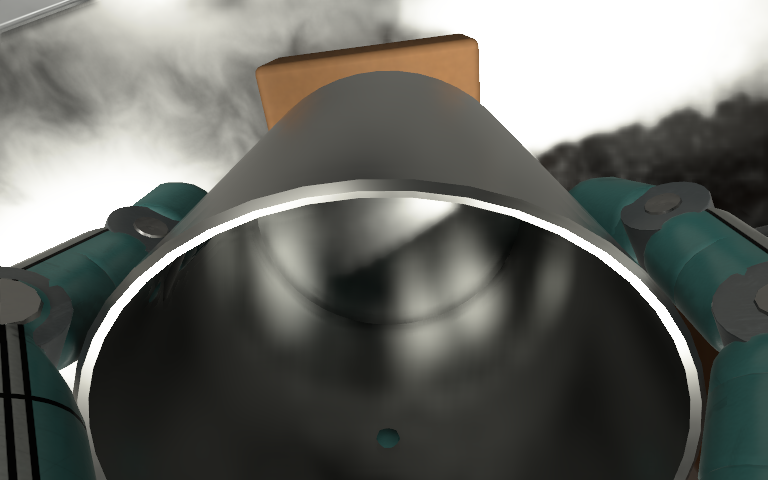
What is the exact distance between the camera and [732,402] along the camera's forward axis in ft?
0.187

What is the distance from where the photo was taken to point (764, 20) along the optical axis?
37.0 centimetres

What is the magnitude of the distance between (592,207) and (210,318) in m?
0.107

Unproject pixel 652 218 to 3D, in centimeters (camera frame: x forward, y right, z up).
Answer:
(9.2, 5.3, 0.4)

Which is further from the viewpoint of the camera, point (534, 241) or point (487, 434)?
point (534, 241)

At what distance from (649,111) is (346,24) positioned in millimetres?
271

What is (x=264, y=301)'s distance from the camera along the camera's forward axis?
0.174 metres

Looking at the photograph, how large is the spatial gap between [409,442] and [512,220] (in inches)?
3.61

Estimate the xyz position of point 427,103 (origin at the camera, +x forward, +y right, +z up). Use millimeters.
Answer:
(110, 10, 33)

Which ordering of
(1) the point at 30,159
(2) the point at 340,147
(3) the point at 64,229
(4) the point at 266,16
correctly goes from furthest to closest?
(3) the point at 64,229 > (1) the point at 30,159 > (4) the point at 266,16 > (2) the point at 340,147

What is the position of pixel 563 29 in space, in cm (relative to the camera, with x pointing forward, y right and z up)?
(37.5, 14.6, 17.1)

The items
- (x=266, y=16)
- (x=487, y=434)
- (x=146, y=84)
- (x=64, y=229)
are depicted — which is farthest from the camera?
(x=64, y=229)

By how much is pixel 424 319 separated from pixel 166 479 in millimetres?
124

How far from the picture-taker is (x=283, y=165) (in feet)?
0.239

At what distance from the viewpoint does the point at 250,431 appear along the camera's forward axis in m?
0.133

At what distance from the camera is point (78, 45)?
38.5 cm

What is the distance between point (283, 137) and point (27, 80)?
43.2cm

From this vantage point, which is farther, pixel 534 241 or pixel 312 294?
pixel 312 294

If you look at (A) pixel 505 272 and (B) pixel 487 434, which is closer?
(B) pixel 487 434

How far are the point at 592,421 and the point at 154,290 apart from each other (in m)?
0.104

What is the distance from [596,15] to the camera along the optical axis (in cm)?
37.0

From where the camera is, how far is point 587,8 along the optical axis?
36.7cm

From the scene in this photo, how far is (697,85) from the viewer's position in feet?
1.288
